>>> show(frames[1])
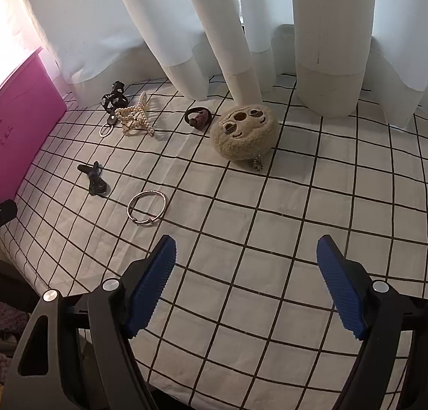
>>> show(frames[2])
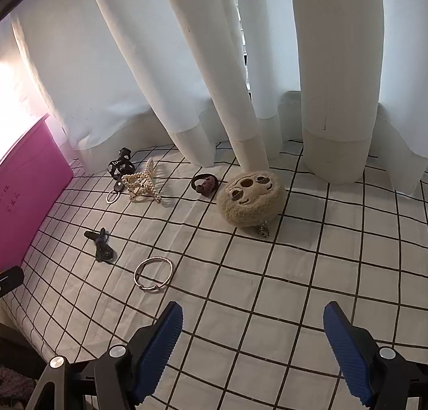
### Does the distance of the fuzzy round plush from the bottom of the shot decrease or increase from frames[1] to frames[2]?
Decrease

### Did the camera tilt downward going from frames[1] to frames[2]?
No

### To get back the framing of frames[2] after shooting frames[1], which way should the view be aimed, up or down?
Up

